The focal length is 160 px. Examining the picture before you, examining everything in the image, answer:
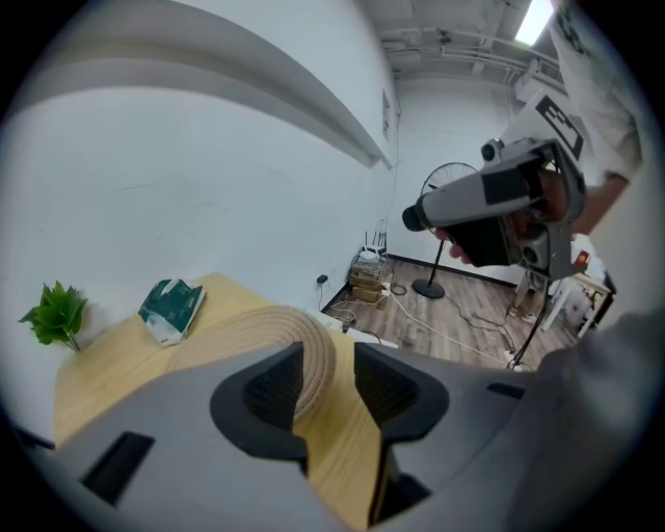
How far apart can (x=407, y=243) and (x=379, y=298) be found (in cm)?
133.0

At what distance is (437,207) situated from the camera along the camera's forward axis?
8.4cm

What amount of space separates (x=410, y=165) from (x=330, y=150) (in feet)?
5.928

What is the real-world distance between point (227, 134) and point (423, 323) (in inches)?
70.09

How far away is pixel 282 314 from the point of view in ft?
0.708

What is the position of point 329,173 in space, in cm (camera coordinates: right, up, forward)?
(-1.7, 62.0, 95.0)

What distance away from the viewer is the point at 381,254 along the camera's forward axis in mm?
1780

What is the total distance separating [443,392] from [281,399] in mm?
87

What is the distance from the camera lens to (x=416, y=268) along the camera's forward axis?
7.605 feet

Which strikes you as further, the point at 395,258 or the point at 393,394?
the point at 395,258

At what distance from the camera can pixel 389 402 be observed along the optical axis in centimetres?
6.7

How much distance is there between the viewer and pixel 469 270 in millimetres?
2045

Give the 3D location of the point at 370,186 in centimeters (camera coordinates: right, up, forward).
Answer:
(45.8, 96.6, 174.9)

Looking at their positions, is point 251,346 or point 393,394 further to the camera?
point 251,346

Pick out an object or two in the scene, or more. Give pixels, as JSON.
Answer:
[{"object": "box", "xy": [173, 310]}]

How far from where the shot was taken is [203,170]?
351 mm

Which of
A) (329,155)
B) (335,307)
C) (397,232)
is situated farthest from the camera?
(397,232)

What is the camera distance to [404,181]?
83.37 inches
